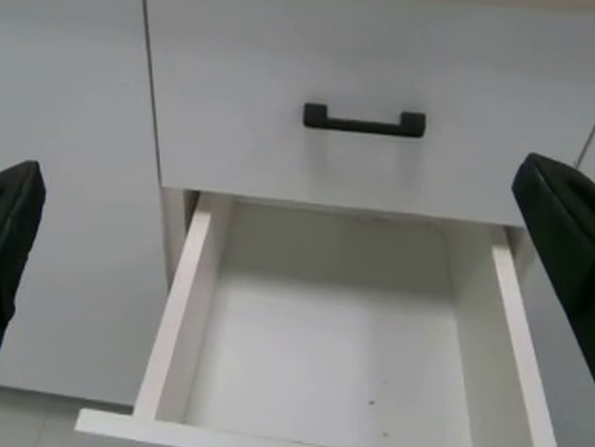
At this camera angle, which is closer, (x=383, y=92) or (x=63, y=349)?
(x=383, y=92)

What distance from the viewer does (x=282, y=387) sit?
66.4 cm

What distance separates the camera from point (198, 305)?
0.637 meters

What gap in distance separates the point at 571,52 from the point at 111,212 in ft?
1.464

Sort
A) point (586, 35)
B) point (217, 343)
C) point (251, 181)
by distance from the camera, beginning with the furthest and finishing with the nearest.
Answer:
point (217, 343), point (251, 181), point (586, 35)

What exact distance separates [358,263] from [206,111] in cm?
32.9

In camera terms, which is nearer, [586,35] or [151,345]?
[586,35]

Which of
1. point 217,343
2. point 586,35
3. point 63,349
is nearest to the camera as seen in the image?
point 586,35

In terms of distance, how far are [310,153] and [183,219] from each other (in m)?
0.164

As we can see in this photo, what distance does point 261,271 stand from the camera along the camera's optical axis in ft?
2.538

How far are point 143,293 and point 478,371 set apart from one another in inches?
14.76

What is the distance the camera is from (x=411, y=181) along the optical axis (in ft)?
1.935

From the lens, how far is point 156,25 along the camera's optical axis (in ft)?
1.646

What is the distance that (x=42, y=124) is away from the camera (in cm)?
57.4

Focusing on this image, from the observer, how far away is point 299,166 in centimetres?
58.6

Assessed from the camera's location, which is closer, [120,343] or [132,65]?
[132,65]

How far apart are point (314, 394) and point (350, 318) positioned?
0.112m

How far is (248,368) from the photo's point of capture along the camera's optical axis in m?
0.675

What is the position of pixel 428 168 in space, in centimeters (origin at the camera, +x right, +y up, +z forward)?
(11.7, 5.0, 57.9)

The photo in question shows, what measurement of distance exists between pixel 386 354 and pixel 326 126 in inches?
11.66

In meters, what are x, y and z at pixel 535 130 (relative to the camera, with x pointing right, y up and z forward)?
(0.199, 0.078, 0.546)

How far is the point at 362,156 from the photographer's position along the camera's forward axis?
22.66 inches

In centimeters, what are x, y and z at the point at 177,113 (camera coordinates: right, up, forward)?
(-10.9, 9.9, 55.6)
